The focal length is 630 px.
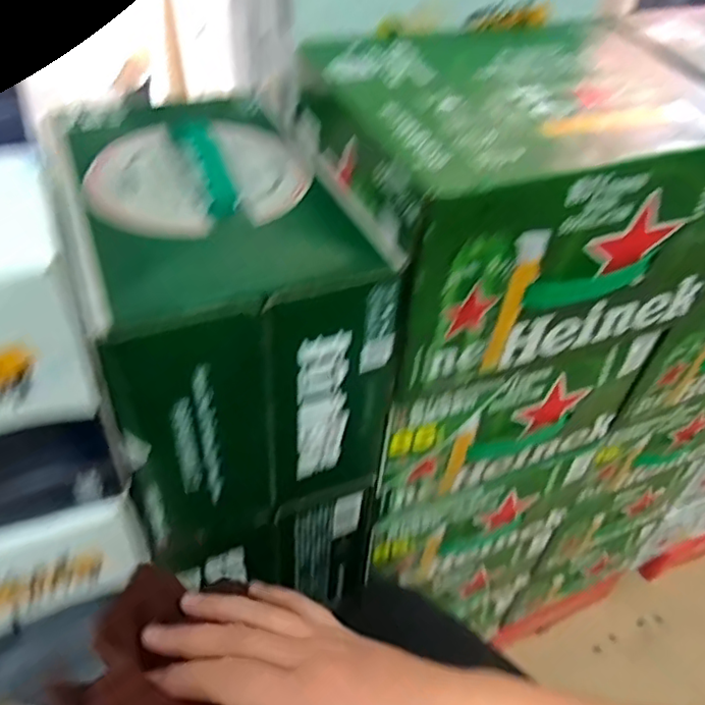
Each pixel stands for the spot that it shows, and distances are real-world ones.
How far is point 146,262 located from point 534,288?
23.8cm

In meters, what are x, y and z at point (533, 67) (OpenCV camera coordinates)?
(0.127, -0.199, 0.441)

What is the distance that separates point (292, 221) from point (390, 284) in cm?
7.7

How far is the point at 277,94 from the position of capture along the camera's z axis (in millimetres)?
504

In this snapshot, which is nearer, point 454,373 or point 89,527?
point 89,527

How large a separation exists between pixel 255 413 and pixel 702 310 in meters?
0.416

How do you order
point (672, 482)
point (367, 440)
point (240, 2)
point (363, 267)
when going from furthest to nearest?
point (672, 482) → point (240, 2) → point (367, 440) → point (363, 267)

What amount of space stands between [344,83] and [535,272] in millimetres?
172

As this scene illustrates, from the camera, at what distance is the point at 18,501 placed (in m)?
0.335

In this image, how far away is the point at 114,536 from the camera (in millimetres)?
381

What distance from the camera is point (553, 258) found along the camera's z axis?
390 millimetres

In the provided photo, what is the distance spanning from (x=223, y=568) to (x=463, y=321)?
0.898ft

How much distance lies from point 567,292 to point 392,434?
16.3 cm

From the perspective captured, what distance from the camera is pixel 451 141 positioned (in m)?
0.372

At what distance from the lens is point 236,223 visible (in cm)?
38.0

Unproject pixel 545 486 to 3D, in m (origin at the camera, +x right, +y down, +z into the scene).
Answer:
(0.207, 0.144, 0.675)

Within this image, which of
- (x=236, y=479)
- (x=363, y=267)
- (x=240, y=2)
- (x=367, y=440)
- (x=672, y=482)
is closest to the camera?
(x=363, y=267)

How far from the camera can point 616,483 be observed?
2.607 ft

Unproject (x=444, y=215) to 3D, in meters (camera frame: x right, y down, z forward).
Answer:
(0.048, -0.072, 0.331)

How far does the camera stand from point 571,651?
116.7 centimetres

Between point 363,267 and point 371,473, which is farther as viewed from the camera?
point 371,473

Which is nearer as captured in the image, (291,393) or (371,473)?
(291,393)

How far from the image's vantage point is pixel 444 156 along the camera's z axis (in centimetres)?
34.3
